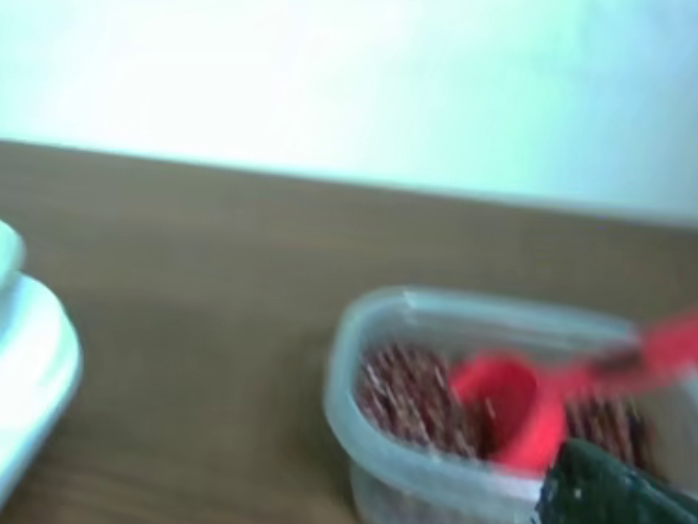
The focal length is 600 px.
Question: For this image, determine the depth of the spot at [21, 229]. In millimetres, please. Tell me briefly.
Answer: 473 mm.

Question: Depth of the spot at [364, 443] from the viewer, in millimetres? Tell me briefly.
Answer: Approximately 233 mm.

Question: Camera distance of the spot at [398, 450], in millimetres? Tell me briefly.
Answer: 230 mm.

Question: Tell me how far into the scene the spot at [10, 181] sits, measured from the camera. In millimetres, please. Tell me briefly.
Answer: I'd say 551 mm.

